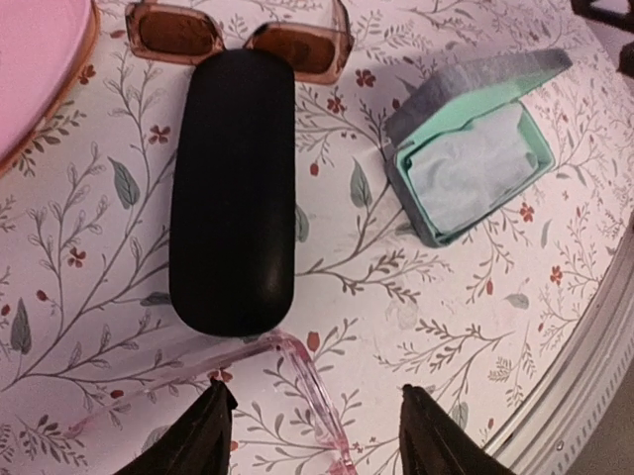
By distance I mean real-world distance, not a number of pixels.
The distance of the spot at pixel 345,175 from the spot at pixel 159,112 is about 12.2 centimetres.
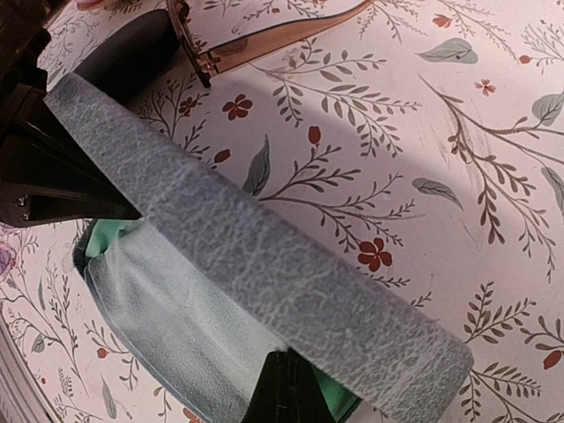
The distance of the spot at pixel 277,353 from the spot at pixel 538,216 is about 12.4 centimetres.
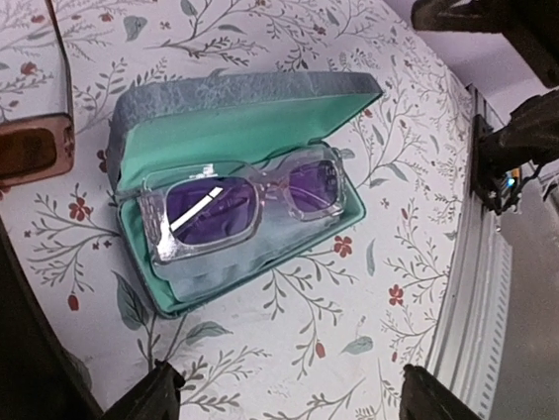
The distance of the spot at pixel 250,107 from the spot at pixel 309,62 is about 19.9 centimetres.
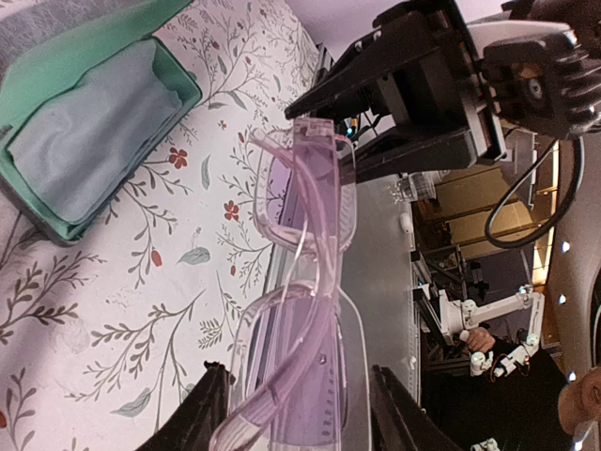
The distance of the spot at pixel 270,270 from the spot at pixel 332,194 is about 17.3 centimetres.
